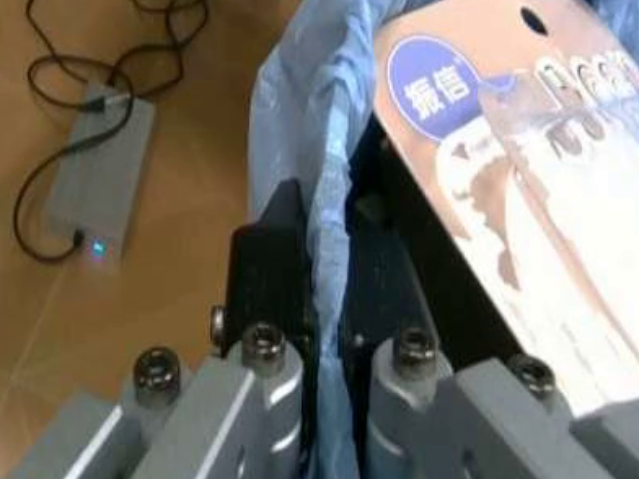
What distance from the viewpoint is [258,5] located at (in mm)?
1322

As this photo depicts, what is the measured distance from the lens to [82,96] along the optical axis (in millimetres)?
969

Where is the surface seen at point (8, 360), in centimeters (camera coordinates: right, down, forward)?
(-45.2, 13.3, 72.6)

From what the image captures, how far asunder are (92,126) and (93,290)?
233mm

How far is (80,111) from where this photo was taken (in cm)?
90.3

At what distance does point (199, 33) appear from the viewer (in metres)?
1.188

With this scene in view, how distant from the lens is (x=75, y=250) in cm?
83.8

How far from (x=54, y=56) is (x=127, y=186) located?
28.8 centimetres

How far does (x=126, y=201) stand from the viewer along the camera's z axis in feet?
2.905

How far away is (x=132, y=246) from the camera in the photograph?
0.889 metres

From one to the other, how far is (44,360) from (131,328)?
0.133m

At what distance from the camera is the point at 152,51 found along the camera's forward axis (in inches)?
43.26

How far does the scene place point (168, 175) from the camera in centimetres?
98.3

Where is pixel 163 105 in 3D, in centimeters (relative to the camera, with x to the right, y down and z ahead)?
(-32.1, -20.7, 105.1)

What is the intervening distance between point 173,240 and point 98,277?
14.4cm

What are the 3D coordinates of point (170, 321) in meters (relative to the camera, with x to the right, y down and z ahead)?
(-0.250, 0.103, 0.862)
